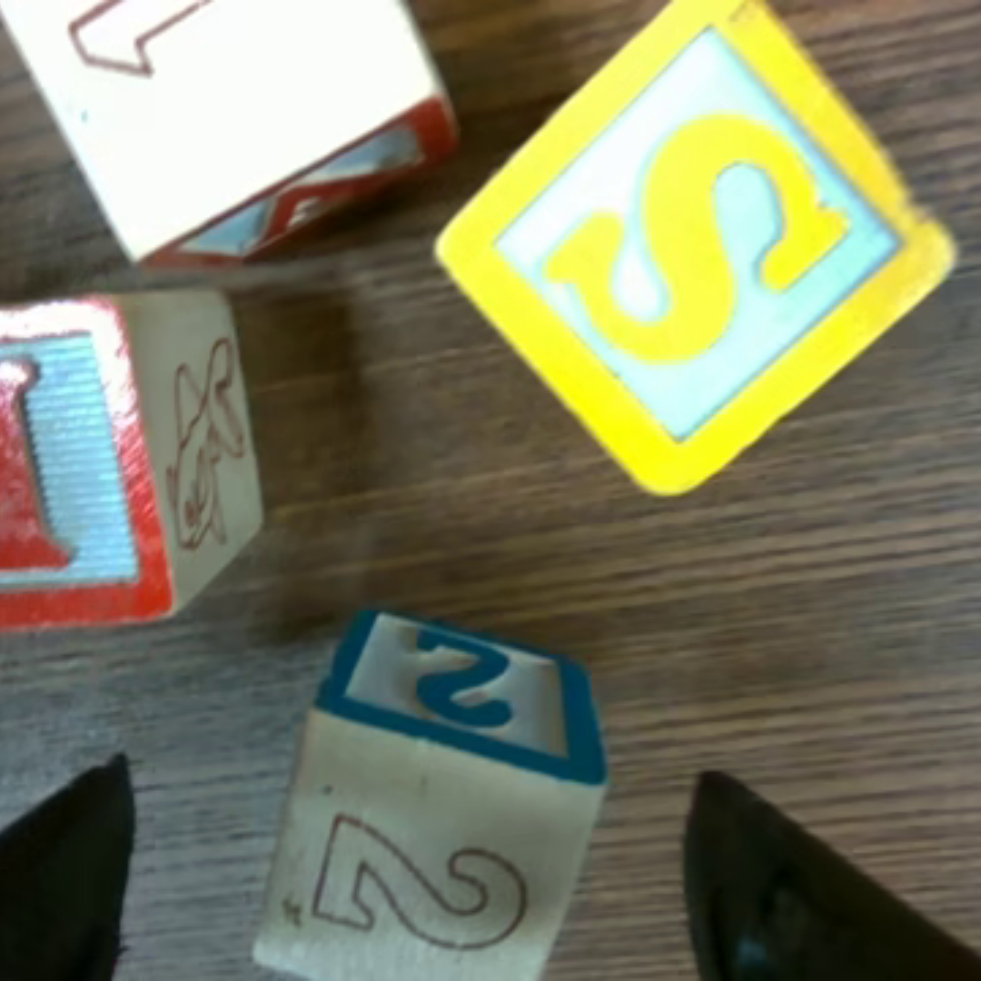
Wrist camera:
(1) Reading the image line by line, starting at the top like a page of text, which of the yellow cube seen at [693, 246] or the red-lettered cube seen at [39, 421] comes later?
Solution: The red-lettered cube.
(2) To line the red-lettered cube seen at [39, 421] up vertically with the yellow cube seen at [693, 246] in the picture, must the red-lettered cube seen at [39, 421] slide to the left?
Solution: No.
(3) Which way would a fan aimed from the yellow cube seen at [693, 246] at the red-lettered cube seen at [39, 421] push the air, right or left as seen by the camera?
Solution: Left.
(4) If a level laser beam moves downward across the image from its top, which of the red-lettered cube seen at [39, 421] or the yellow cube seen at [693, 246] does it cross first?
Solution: The yellow cube.
